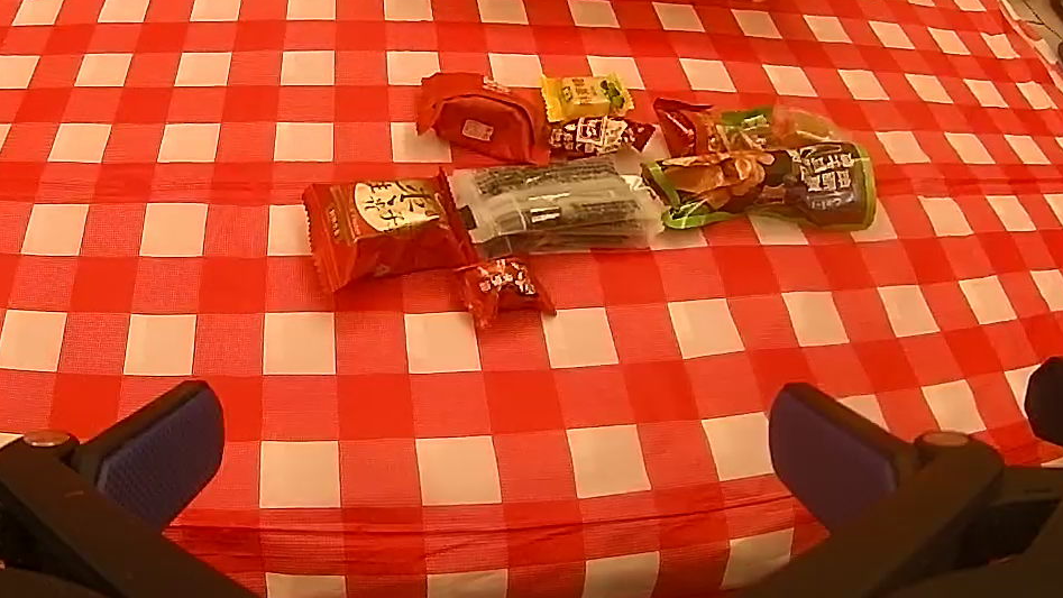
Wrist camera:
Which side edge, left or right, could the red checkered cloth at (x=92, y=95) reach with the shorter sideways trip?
left

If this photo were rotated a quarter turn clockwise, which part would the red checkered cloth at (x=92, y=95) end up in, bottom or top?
top

